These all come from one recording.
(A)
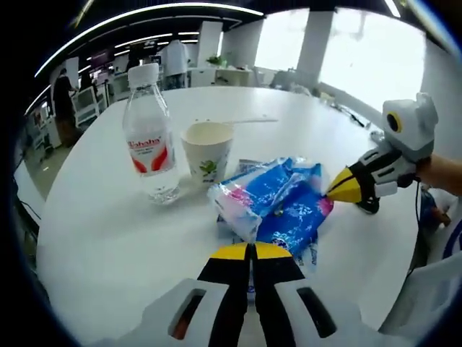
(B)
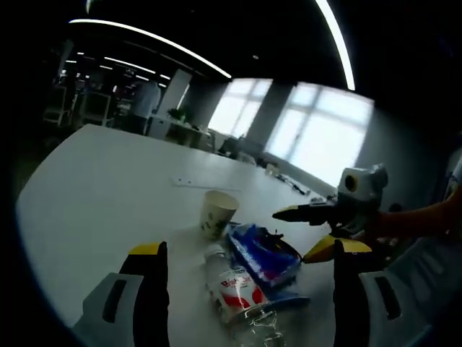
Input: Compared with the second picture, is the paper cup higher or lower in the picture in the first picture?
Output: higher
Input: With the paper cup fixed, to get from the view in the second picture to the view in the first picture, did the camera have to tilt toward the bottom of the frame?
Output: yes
